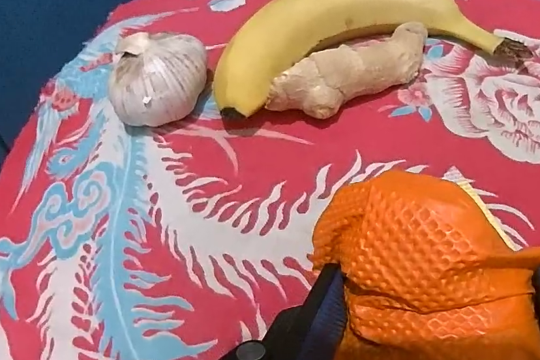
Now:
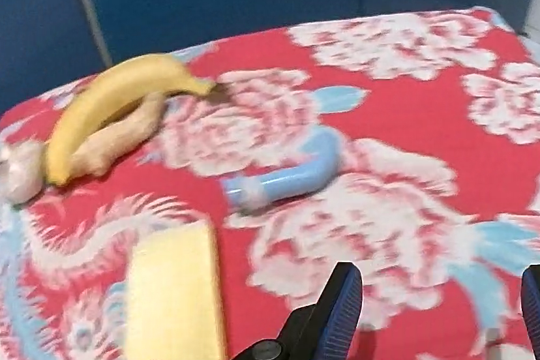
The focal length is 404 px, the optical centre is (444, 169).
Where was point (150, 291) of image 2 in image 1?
hidden
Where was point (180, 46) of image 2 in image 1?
out of view
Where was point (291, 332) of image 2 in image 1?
on the gripper
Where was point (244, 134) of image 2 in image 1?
out of view
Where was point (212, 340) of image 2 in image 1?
out of view
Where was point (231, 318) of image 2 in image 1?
out of view
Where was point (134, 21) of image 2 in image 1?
out of view
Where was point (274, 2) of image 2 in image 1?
out of view
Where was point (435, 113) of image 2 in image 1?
out of view
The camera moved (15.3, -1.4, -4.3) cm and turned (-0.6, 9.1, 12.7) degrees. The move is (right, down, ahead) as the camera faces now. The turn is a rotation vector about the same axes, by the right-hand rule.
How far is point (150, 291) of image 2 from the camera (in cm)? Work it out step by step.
Match in image 1: hidden, so can't triangulate
Depth ≈ 15.1 cm
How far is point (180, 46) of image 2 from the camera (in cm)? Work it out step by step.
Match in image 1: out of view, so can't triangulate
Depth ≈ 47.0 cm
